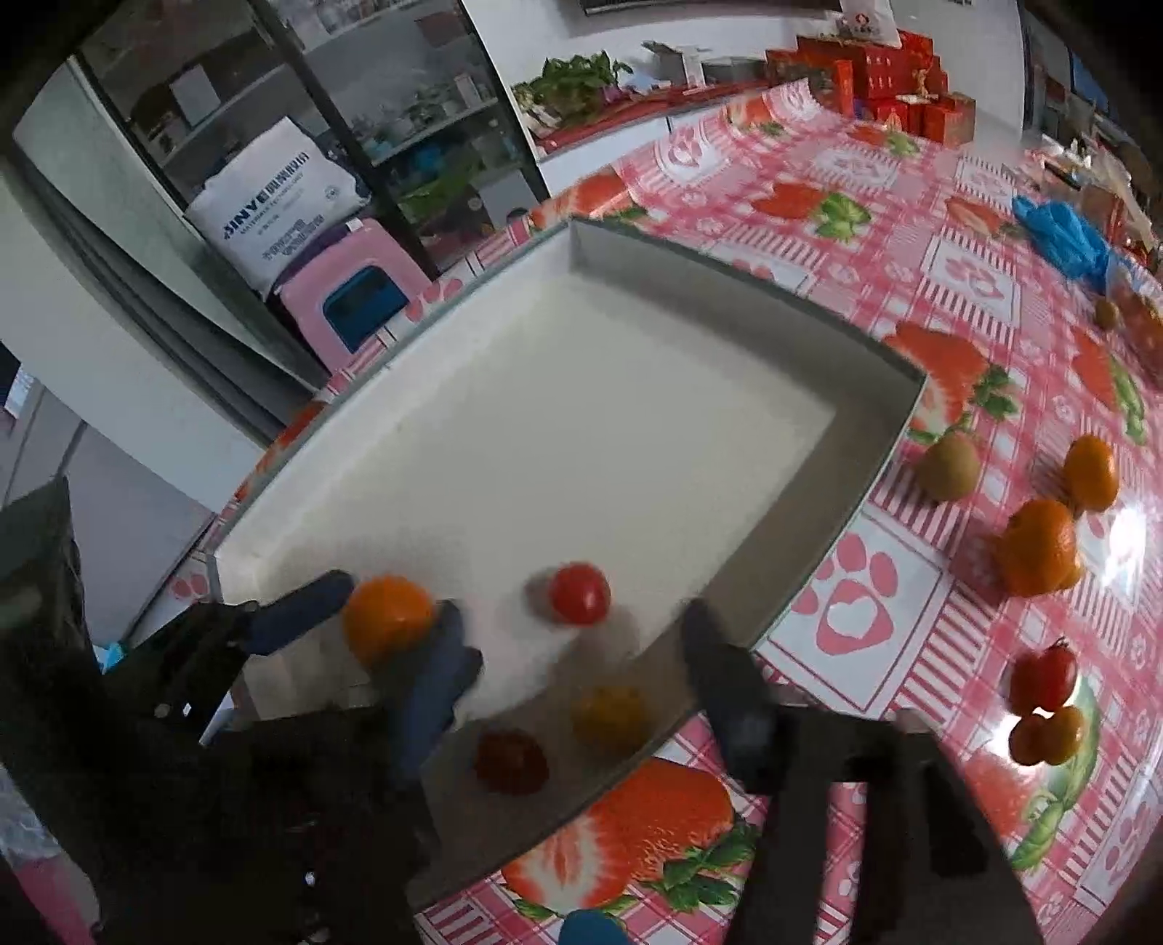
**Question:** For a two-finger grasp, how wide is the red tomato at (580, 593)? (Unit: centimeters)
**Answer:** 2.2 cm

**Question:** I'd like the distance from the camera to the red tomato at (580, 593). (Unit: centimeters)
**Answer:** 14.5 cm

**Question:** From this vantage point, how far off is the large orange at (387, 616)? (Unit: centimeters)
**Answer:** 13.8 cm

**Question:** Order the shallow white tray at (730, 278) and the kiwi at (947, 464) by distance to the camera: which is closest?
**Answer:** the kiwi

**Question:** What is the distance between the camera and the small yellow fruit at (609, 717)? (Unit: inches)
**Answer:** 4.8 in

